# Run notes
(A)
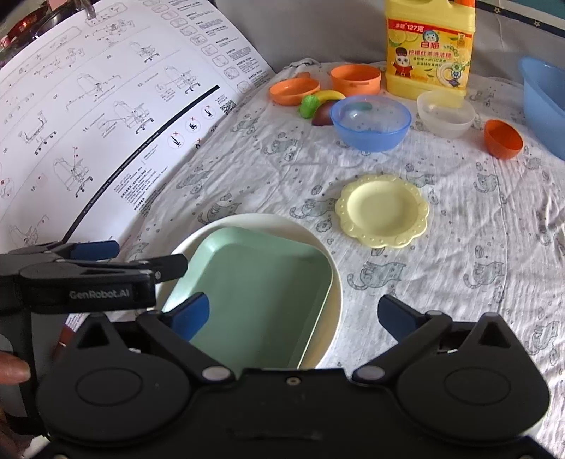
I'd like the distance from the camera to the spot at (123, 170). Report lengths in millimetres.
about 365mm
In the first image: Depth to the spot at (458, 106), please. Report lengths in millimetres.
about 332mm
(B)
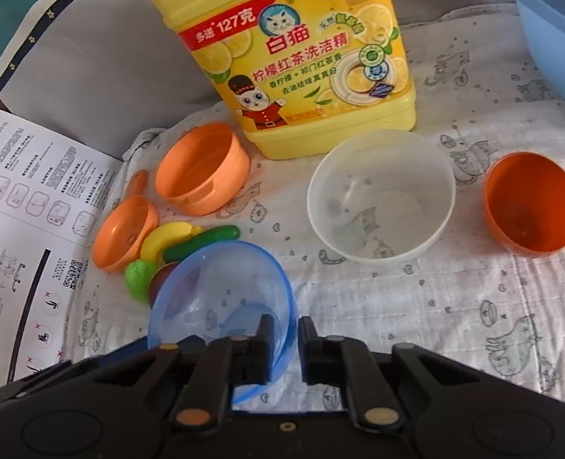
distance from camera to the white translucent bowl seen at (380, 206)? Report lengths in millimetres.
about 220mm
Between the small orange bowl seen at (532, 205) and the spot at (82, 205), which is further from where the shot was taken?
the spot at (82, 205)
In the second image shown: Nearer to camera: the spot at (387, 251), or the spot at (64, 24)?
the spot at (387, 251)
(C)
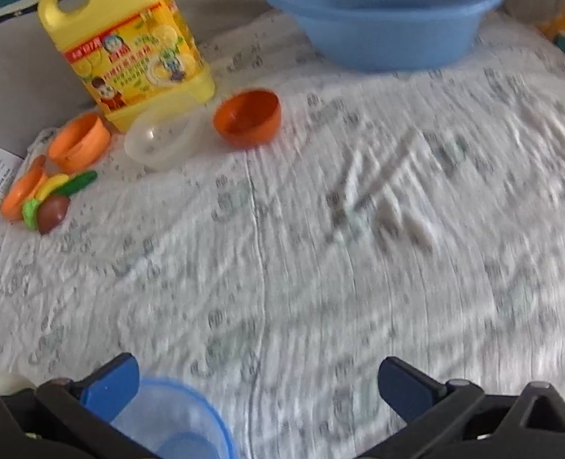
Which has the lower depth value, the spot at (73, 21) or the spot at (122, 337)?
the spot at (122, 337)
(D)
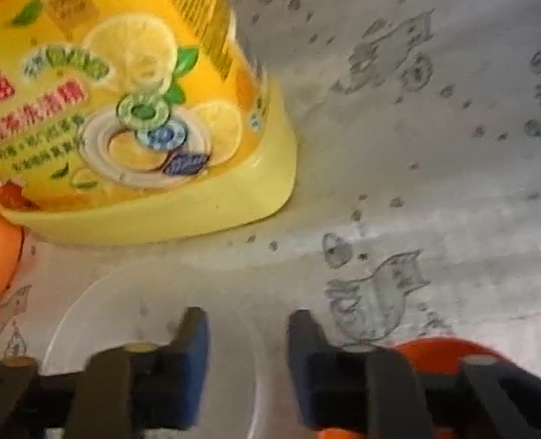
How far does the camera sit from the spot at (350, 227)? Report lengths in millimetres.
about 217mm
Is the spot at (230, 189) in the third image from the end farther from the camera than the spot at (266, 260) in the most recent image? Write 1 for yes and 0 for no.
1
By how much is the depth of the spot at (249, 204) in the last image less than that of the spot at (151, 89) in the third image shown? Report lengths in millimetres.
185mm
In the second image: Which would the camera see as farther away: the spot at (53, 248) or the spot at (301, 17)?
the spot at (53, 248)
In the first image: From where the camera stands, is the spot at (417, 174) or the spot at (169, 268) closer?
the spot at (169, 268)
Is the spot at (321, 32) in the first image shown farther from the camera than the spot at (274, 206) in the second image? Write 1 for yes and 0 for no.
1
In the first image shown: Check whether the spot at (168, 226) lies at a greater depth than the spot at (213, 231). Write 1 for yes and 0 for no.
1
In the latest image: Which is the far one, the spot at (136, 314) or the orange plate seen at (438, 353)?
the spot at (136, 314)
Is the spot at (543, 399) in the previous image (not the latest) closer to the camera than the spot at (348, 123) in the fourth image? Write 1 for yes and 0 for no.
1
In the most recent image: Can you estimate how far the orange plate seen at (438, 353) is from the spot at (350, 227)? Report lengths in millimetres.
about 79mm
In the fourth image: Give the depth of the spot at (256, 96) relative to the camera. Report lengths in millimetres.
about 205mm
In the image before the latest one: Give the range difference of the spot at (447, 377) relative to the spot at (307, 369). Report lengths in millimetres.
about -30mm
